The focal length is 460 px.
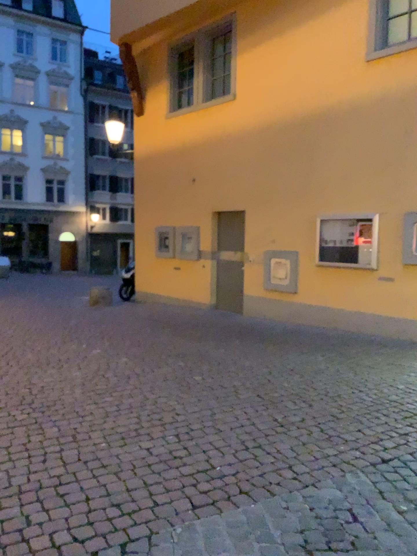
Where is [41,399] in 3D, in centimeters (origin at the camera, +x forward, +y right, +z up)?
(393, -141, -108)

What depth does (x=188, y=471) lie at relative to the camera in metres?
2.78

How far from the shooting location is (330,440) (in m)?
3.24

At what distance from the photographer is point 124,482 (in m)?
2.64

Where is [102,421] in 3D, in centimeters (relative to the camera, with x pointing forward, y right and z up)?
(351, -80, -113)

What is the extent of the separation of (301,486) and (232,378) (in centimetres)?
211

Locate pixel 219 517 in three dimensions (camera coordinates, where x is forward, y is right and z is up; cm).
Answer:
(233, 6, -123)

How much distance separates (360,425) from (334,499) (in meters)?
1.12

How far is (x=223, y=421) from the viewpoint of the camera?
358 centimetres

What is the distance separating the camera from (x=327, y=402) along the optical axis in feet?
13.2

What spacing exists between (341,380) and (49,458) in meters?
2.90

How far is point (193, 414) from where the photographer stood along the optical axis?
3699mm

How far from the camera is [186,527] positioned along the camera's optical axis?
2.24 m

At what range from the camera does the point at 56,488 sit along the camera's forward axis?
8.39 ft

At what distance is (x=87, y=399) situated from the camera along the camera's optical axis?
3.95 meters
